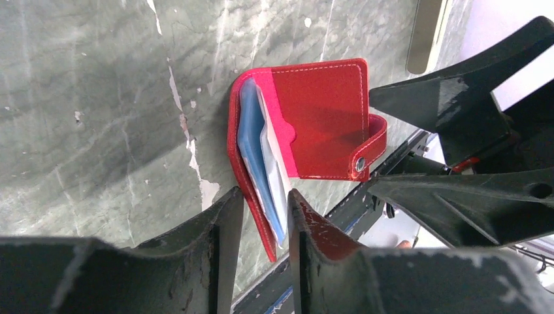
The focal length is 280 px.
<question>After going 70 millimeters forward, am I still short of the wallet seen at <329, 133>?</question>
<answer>No</answer>
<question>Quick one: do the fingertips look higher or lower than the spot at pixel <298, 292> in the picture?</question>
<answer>Higher</answer>
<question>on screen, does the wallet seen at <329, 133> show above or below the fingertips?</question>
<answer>Above</answer>
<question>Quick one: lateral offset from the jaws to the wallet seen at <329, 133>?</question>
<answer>Right: 42 millimeters</answer>
